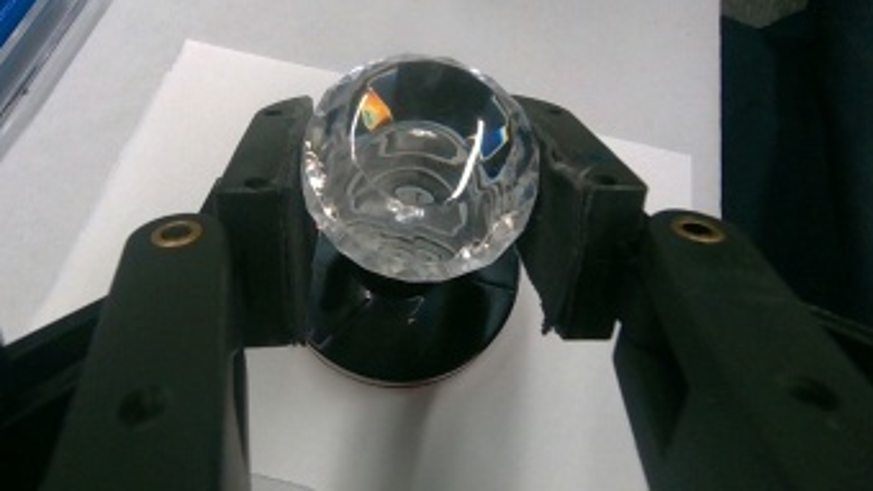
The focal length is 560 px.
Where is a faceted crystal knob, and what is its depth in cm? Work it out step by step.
Pixel: (419, 168)
Edges: (421, 57), (421, 281)
Size in the image = 281 - 57 = 224 px
Actual size ≈ 3.2 cm
Distance = focal length * actual size / size in the image = 560 * 3.2 / 224 = 8.0 cm
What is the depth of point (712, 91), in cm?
16.4
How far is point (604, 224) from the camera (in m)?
0.076
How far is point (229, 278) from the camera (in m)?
0.070
